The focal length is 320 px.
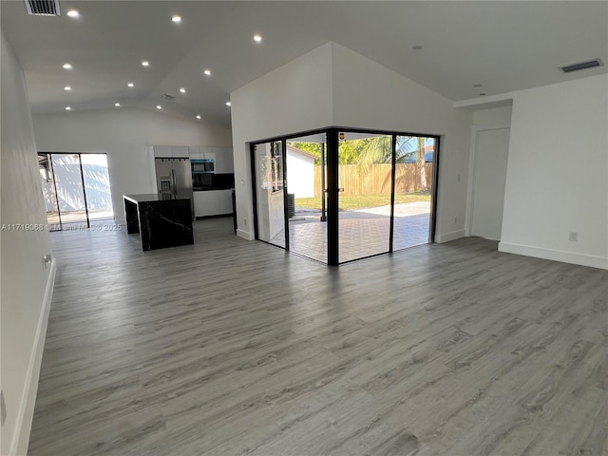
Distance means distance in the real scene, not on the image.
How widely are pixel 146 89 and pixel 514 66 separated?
6890mm

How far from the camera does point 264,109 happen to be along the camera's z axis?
5.74 m

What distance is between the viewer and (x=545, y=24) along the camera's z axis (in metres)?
3.30

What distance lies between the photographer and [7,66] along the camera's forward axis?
3.15m

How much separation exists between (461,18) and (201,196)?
848cm

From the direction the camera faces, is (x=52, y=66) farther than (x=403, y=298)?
Yes

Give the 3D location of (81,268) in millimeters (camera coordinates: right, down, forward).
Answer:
(-3475, 630, 5027)

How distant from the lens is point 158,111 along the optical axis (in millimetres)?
9523

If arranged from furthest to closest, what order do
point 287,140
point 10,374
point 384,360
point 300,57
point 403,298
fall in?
point 287,140 → point 300,57 → point 403,298 → point 384,360 → point 10,374

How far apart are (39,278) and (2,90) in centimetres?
173

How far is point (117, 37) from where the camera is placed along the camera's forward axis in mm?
4000

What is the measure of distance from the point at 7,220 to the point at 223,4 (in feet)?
9.65

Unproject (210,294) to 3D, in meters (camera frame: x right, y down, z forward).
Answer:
(-1.12, 0.79, 3.86)

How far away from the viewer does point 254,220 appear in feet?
22.4

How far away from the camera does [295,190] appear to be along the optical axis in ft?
23.5

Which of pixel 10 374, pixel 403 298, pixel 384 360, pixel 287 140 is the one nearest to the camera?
pixel 10 374

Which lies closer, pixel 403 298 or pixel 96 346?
pixel 96 346

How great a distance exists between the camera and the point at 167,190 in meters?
9.72

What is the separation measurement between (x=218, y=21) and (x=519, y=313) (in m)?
4.64

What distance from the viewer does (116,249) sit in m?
6.18

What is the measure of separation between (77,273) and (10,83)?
2647 mm

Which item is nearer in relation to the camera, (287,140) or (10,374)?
(10,374)

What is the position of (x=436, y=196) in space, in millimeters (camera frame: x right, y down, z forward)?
(2508, -602, 6098)
